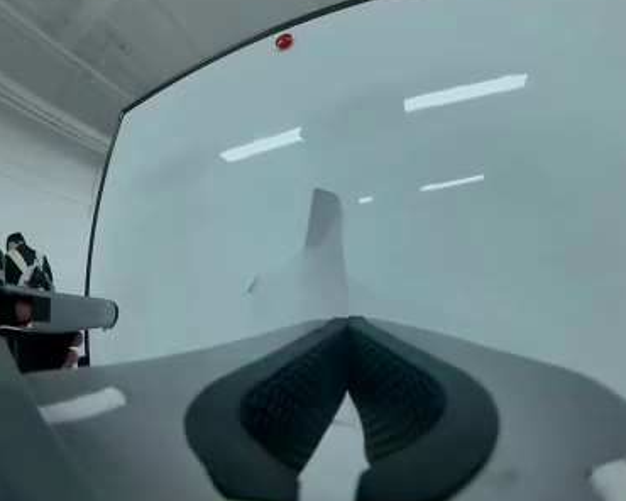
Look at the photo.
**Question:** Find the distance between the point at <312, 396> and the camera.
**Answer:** 9 centimetres

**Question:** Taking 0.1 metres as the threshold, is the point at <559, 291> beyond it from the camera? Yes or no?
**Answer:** yes

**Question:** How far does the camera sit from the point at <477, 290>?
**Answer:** 19 centimetres

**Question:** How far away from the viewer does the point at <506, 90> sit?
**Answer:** 19 centimetres

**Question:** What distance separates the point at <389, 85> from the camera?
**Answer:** 24 centimetres

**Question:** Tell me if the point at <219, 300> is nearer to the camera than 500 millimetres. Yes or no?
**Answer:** yes

